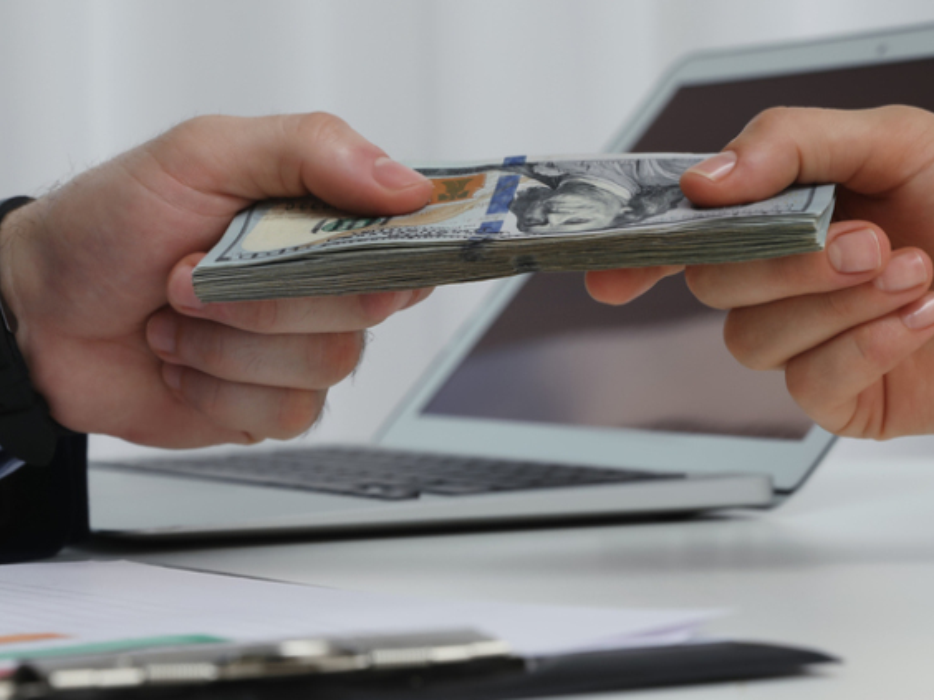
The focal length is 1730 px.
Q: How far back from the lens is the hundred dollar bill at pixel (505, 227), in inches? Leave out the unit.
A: 14.5
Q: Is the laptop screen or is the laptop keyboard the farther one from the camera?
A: laptop screen
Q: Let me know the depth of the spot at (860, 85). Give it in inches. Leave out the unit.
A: 26.0
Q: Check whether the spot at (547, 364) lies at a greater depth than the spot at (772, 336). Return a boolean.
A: True
